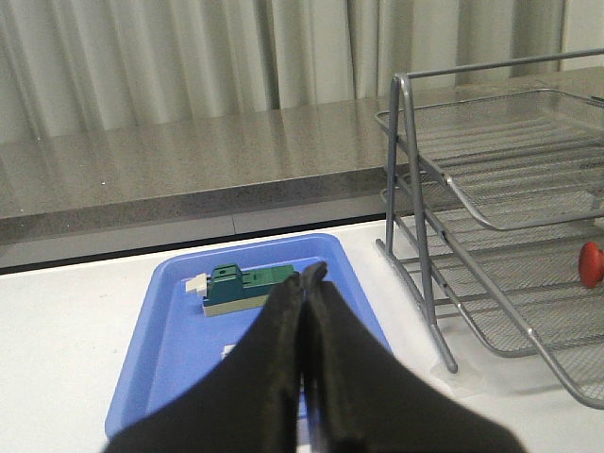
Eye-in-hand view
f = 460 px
- farther from camera: the surface at (67,54) or the surface at (283,298)?
- The surface at (67,54)
- farther from camera: the surface at (454,410) or the surface at (413,333)?
- The surface at (413,333)
- farther from camera: the surface at (394,380) or the surface at (48,214)?
- The surface at (48,214)
